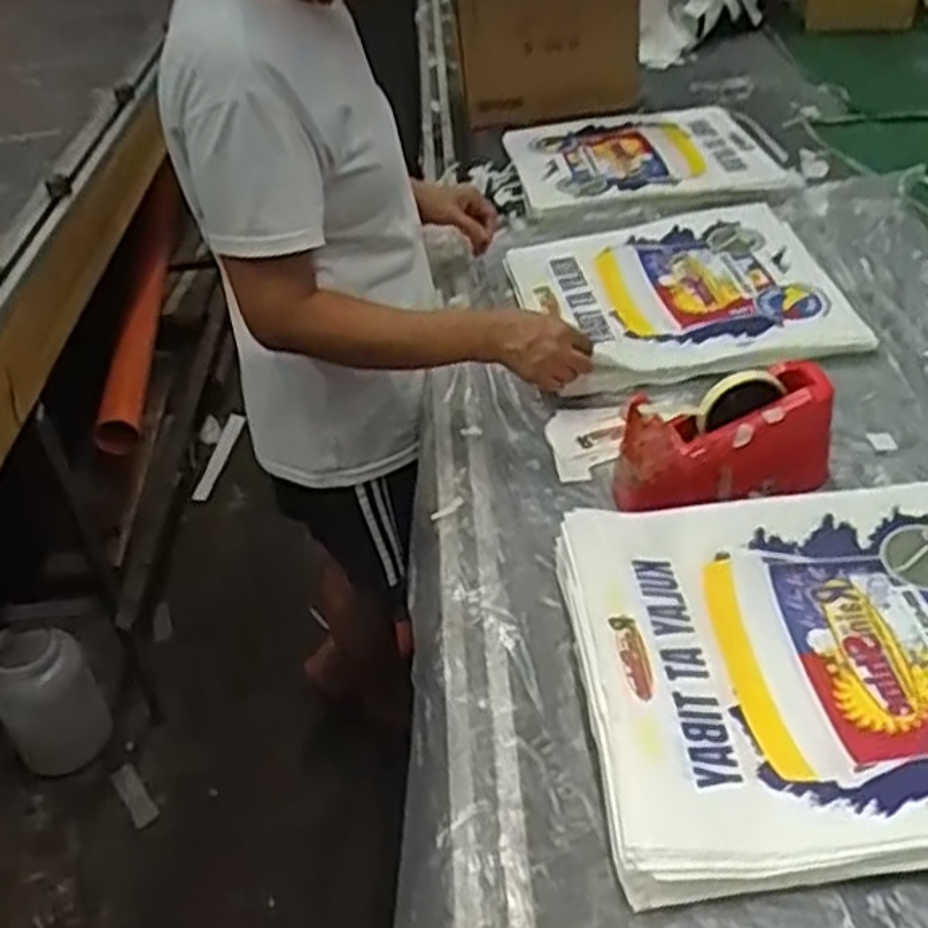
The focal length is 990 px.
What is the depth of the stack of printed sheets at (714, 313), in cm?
121.6
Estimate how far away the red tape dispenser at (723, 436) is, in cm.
91.1
